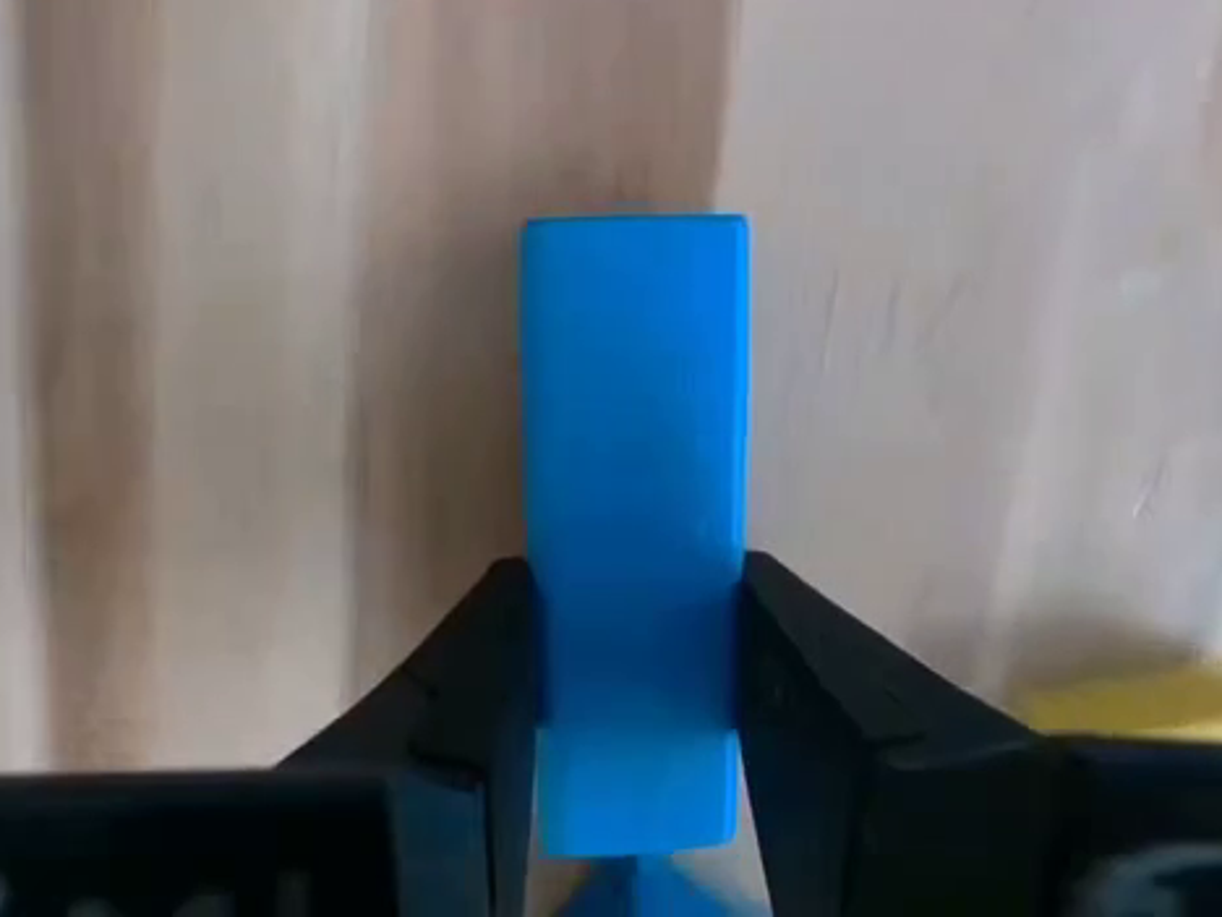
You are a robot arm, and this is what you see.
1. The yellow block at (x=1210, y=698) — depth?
Depth: 11.4 cm.
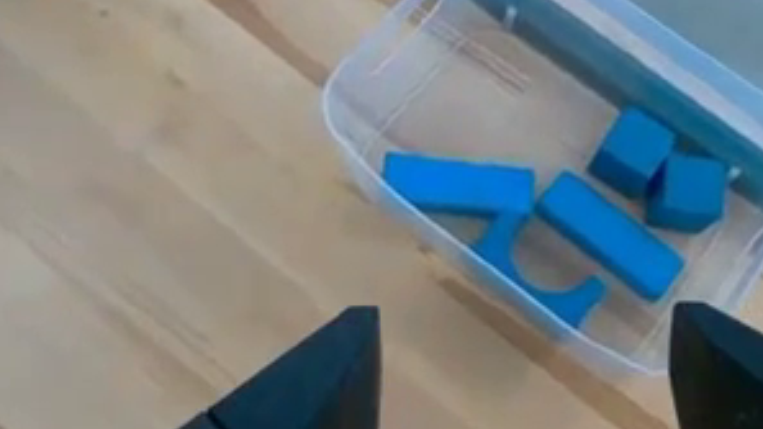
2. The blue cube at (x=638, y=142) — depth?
Depth: 42.2 cm.
